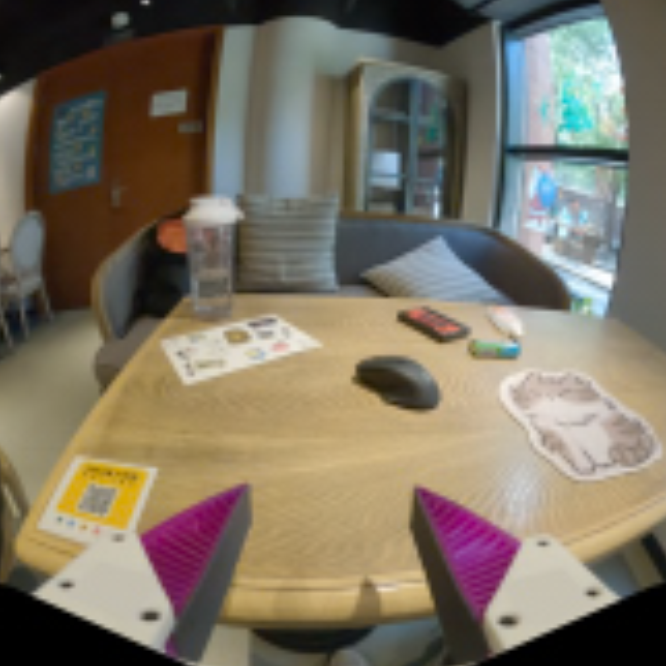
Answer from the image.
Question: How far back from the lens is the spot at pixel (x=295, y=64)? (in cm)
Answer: Close to 209.9 cm.

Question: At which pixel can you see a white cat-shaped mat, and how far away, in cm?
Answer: (x=581, y=419), 39.7 cm

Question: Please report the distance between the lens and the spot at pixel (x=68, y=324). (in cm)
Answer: Approximately 249.5 cm.

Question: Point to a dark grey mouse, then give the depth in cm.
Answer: (x=399, y=382), 43.2 cm

